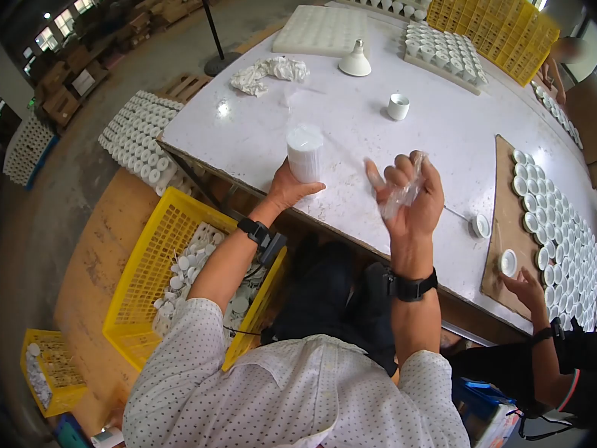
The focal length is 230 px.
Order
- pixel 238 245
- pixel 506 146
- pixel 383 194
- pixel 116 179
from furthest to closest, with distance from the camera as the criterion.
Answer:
pixel 116 179 > pixel 506 146 > pixel 238 245 > pixel 383 194

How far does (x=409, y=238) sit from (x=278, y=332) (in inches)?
15.75

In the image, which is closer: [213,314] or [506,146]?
[213,314]

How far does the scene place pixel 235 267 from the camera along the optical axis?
381mm

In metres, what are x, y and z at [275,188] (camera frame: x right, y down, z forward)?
(-0.046, -0.070, 0.450)

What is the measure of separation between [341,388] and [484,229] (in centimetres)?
54.3

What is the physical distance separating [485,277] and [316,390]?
52.5cm

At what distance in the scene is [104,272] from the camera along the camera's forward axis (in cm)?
112.1

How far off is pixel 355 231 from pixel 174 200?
82.3cm

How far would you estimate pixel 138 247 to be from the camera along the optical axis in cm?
82.1

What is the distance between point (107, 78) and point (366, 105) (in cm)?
338.9

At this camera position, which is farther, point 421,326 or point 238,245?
point 238,245

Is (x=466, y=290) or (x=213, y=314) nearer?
(x=213, y=314)

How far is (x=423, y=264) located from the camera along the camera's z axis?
0.278 m

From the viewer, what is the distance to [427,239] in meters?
0.267

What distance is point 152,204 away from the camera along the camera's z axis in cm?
136.8

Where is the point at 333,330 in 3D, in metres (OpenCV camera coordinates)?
(0.081, 0.246, 0.496)

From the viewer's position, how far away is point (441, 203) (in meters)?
0.236

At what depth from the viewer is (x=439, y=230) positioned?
1.638 feet

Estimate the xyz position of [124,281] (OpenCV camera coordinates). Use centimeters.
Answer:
(-74.5, 24.6, 77.2)

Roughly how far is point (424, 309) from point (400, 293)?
49 millimetres

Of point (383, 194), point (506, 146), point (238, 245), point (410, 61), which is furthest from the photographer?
point (410, 61)

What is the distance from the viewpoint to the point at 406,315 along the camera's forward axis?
0.991 ft
